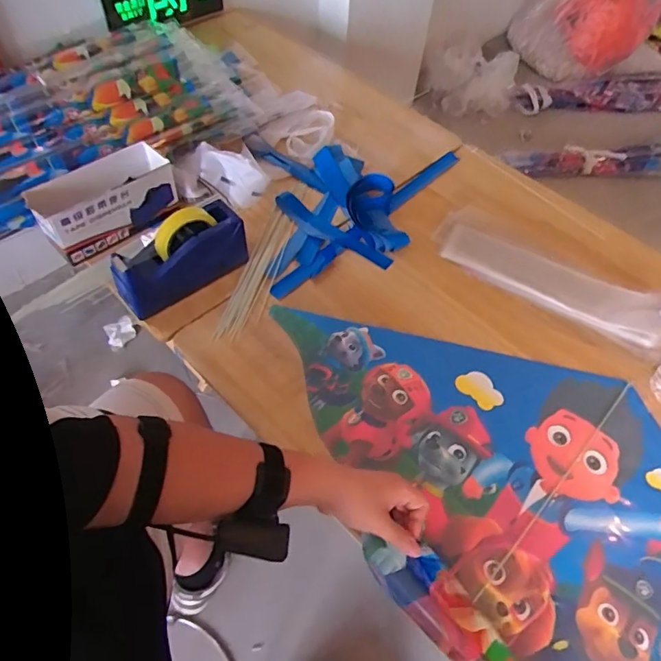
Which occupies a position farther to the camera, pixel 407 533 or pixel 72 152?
pixel 72 152

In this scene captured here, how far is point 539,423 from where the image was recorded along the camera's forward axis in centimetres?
69.7

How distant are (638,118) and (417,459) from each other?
6.592ft

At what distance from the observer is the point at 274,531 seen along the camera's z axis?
474 mm

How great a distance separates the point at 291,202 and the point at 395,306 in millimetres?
284

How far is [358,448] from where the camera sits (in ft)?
2.193

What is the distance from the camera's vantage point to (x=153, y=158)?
0.797 meters

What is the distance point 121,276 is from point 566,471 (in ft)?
2.162

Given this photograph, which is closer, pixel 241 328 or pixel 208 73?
pixel 241 328

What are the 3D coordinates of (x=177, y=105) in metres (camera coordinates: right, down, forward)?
(-0.284, -0.417, 0.920)

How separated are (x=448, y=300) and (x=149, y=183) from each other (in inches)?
20.37

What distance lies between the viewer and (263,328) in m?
0.763

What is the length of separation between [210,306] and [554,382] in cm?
53.7

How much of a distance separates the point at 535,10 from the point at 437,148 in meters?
1.565

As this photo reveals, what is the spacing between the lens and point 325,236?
34.55 inches

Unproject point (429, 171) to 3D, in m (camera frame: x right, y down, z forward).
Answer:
(0.199, -0.319, 1.000)

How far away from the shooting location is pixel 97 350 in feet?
4.269

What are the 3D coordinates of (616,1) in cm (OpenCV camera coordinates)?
(106.4, -122.7, 185.1)

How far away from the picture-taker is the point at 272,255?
0.841 metres

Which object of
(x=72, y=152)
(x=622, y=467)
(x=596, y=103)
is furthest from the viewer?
(x=596, y=103)

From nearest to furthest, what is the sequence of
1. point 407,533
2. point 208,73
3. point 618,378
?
point 407,533 < point 618,378 < point 208,73

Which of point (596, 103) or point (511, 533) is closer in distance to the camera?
point (511, 533)

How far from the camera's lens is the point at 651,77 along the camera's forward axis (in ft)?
7.078
